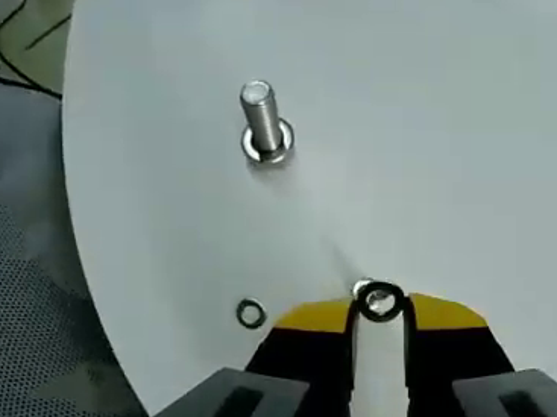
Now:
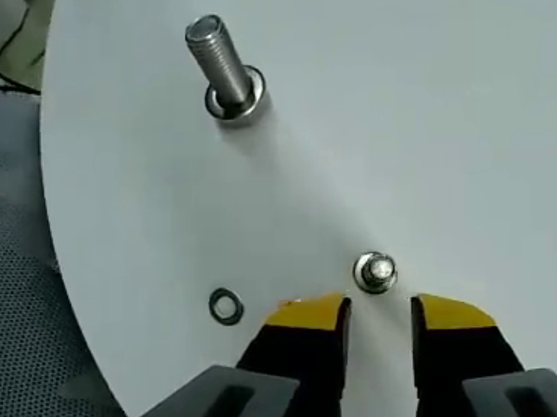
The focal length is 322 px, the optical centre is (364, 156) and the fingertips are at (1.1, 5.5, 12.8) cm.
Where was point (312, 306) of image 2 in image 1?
[322, 309]
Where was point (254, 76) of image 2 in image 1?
[284, 128]
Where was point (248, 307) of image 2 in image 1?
[269, 314]
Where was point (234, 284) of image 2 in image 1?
[257, 296]
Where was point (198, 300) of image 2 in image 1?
[224, 308]
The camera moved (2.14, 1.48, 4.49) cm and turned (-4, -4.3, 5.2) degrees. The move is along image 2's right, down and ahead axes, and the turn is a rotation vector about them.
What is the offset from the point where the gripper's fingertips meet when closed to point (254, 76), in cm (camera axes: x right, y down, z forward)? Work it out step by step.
Match in image 1: (284, 128)
Lens distortion: too large to triangulate
Estimated depth: about 17.0 cm
Right of the camera: about -6.2 cm
Down from the camera: about -4.5 cm
From the fingertips = (right, down, depth) - fingertips = (-6.2, -4.5, 17.0) - (1.1, 5.5, 12.8) = (-7.3, -10.0, 4.2) cm
Would the fingertips close on that exact spot? no
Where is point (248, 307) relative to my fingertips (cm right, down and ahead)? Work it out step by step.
Match in image 1: (269, 314)
Lens distortion: large, but it has little effect on this depth
Without the rotation = (269, 314) rotated by (4, 4.3, -5.2) degrees = (310, 291)
Disparity in x = 310 - 248 = 62 px
Pixels from centre = 310 - 364 = -54 px
Depth = (focal length * move right - pixels from centre * move ahead) / disparity = (322 * 2.14 - (-54) * 4.49) / 62 = (689.08 - (-242.46)) / 62 = 931.54 / 62 = 15.0 cm
Right of the camera: about -6.2 cm
Down from the camera: about 8.0 cm
From the fingertips = (right, down, depth) - fingertips = (-6.2, 8.0, 15.0) - (1.1, 5.5, 12.8) = (-7.3, 2.5, 2.2) cm
Would the fingertips close on that exact spot? no
